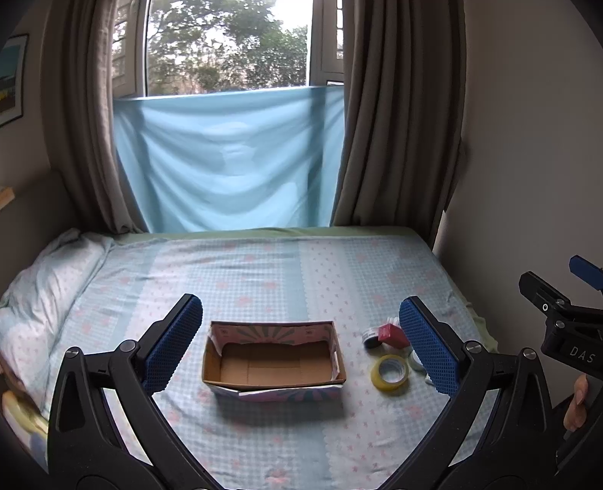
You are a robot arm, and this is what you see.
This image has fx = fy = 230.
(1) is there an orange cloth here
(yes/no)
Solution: No.
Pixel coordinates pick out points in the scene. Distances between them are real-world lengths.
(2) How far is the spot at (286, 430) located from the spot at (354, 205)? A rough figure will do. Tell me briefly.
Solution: Roughly 96 centimeters in a straight line.
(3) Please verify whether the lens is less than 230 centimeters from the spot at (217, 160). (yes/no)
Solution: Yes.
